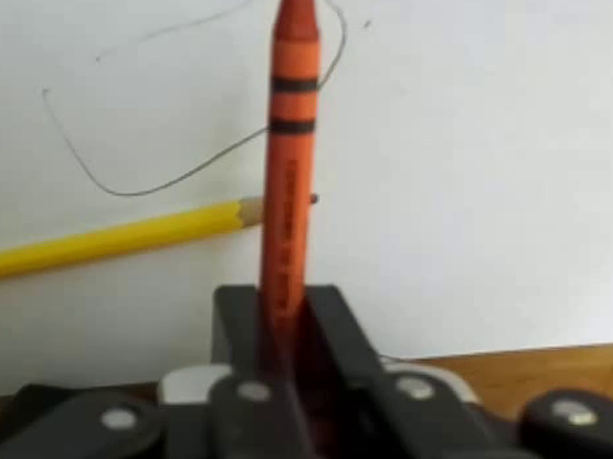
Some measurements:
Find out if pixel (317, 273) is farther than 12 cm from the camera
yep
What's the depth to pixel (362, 192) (cm)?
22.1
What's the 3D distance pixel (82, 373) to pixel (139, 45) (cm)?
11.2
